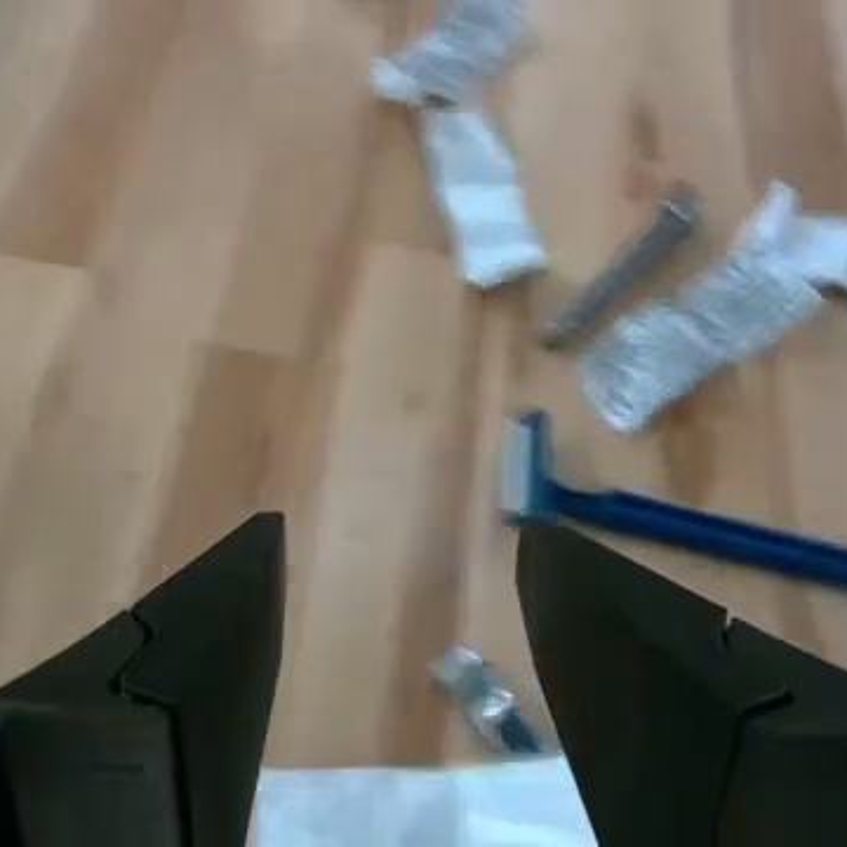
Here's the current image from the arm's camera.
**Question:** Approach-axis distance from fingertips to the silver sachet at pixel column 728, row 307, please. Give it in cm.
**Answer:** 15.4 cm

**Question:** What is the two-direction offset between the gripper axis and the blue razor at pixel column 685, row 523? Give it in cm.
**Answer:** Right 8.8 cm and down 4.2 cm

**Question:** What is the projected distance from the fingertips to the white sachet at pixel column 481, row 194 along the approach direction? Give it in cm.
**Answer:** 18.5 cm

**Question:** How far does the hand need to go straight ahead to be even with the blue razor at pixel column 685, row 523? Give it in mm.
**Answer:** 96 mm

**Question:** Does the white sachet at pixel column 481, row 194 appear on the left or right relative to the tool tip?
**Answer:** Right

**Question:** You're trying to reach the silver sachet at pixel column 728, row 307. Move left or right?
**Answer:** Right

